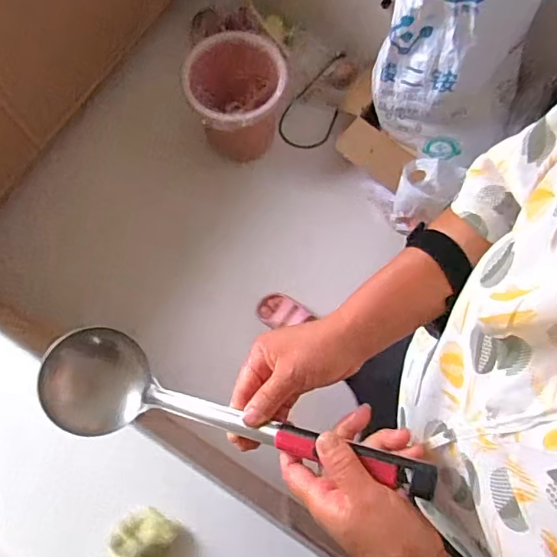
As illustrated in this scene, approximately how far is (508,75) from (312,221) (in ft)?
2.392

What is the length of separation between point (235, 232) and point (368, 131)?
59.7 cm

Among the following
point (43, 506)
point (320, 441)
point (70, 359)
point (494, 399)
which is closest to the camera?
point (494, 399)

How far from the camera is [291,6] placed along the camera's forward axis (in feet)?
5.446

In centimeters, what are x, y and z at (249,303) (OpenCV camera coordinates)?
(-10.7, 9.0, 181.8)

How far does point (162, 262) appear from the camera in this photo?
1.822 m

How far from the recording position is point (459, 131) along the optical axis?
130.6 cm

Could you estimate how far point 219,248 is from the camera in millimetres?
1826

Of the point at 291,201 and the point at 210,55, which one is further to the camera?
the point at 291,201

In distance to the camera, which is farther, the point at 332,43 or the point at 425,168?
the point at 332,43

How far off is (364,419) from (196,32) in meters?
1.654

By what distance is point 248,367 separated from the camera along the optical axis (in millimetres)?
426

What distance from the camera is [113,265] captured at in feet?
5.832

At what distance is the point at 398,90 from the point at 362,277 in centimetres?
68.9

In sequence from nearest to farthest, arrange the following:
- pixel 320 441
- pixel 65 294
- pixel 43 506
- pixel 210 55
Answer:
1. pixel 320 441
2. pixel 43 506
3. pixel 210 55
4. pixel 65 294

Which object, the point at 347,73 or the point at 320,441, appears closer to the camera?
the point at 320,441

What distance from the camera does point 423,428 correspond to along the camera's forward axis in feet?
1.267

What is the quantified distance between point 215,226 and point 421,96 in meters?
0.870

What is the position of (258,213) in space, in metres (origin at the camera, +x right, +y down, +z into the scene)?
(-0.069, -0.232, 1.782)

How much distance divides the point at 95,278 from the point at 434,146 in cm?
119.0

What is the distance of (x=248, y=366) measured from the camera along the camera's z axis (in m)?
0.427

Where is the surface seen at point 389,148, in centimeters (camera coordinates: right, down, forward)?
(33.3, -39.3, 151.0)

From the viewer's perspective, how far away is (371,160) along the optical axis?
152.4 centimetres
